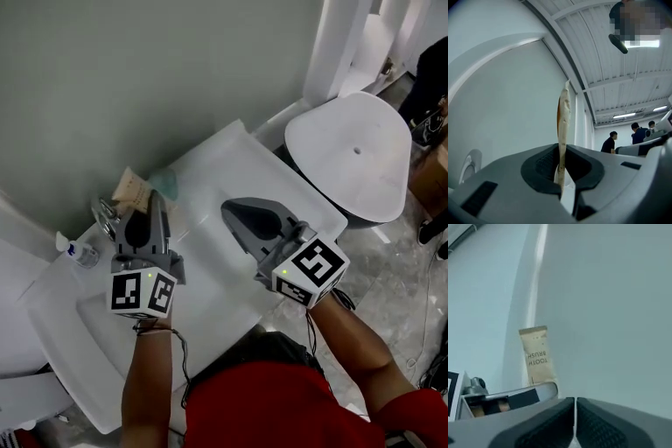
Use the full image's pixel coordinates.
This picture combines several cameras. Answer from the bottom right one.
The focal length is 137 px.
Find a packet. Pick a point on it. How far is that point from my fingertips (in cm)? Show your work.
Where the fingertips would meet: pixel (566, 395), depth ≈ 10.7 cm
Packet: pixel (537, 356), depth ≈ 21.4 cm
Forward = object depth - fingertip depth = 21.4 - 10.7 = 10.7 cm
Right of the fingertips ≈ -5.2 cm
Down from the fingertips ≈ -1.2 cm
Distance = √(forward² + right² + down²) = √(10.7² + (-5.2)² + (-1.2)²) = 12.0 cm
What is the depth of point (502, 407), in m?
0.147
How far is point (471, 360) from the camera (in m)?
0.602
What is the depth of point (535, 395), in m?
0.172
